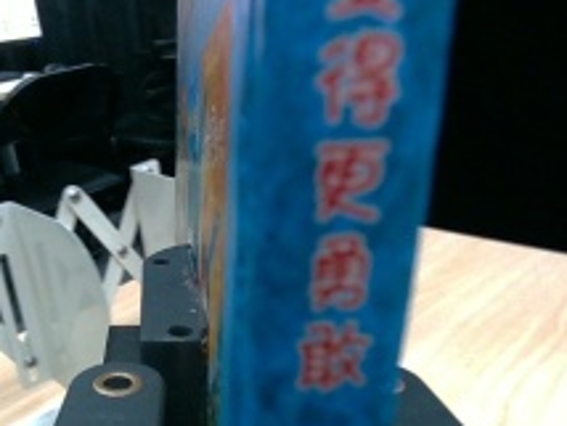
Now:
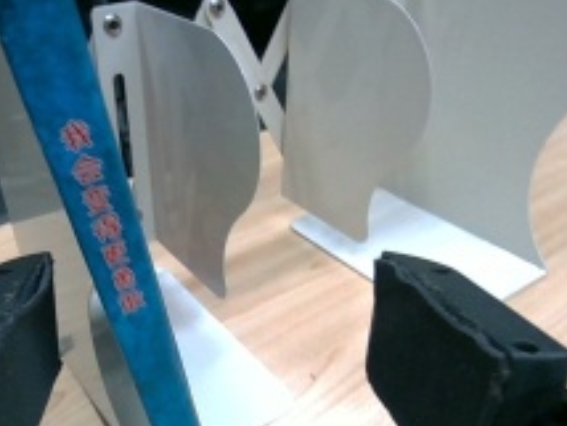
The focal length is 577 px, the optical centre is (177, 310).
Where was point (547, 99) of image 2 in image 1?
hidden
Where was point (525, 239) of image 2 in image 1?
hidden
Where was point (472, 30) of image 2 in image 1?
hidden
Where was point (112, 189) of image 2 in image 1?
moved
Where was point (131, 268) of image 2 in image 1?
moved
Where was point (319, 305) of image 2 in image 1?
hidden
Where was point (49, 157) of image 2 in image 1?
moved
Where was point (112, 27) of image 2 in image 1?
out of view
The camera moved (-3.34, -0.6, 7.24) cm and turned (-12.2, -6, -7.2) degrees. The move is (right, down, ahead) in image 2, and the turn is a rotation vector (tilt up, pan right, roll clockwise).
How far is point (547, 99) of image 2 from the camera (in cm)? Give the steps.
Same point in image 1: hidden, so can't triangulate
Estimated depth ≈ 30.1 cm
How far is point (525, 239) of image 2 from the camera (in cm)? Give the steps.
Same point in image 1: hidden, so can't triangulate
Estimated depth ≈ 34.2 cm
